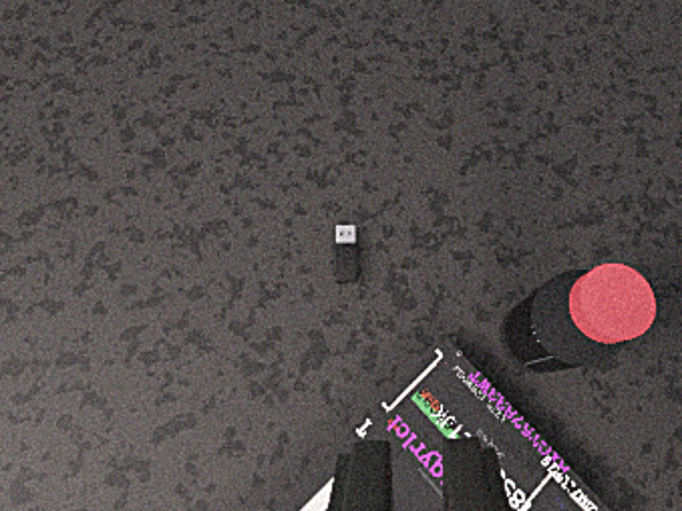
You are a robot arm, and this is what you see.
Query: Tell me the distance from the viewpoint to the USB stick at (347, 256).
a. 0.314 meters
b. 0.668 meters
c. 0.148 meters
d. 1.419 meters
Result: a
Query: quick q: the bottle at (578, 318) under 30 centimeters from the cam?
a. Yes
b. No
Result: a
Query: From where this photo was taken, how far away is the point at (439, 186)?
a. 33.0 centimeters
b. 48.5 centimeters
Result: a
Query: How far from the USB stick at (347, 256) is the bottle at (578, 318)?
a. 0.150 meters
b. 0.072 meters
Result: a
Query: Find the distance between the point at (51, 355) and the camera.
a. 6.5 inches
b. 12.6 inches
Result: b
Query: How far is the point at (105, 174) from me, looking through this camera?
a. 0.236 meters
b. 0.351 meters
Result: b
